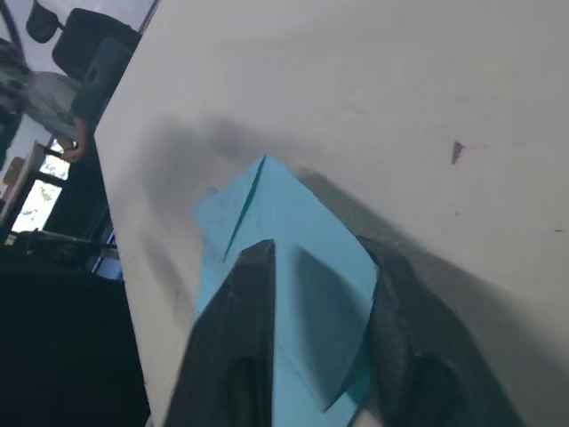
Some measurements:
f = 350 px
The segment joining pixel (396, 141) and the sheet at (311, 239) has a length of 43 millimetres.
The segment joining pixel (202, 131) and pixel (173, 309) has a length of 120 millimetres.
The segment joining pixel (144, 258) and pixel (404, 27) has a length of 206 millimetres.
The segment joining pixel (497, 347) and pixel (524, 191) has a length of 37 millimetres.
The distance between the camera and the sheet at (311, 239) comes out to 107 millimetres.
Pixel (524, 191) lies at roughly 83 millimetres from the camera.
Of pixel (202, 131) and pixel (396, 141), the one sitting further away is pixel (202, 131).
